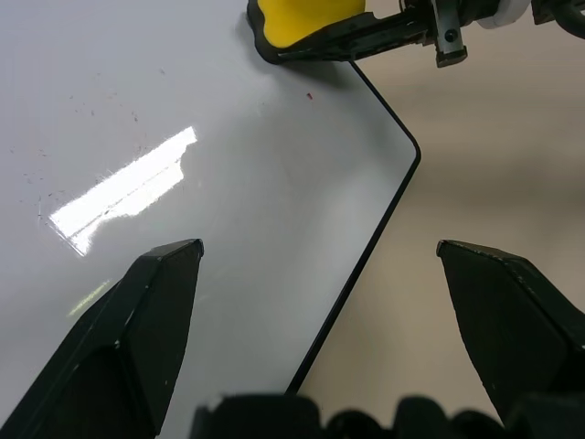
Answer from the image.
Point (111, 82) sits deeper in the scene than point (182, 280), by 6.0 cm.
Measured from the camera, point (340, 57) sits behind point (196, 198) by 3.2 cm.
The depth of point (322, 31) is 17.7 cm.
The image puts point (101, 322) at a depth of 6.1 cm.
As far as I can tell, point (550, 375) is 6.3 cm from the camera.
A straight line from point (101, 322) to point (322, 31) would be 16.7 cm long.
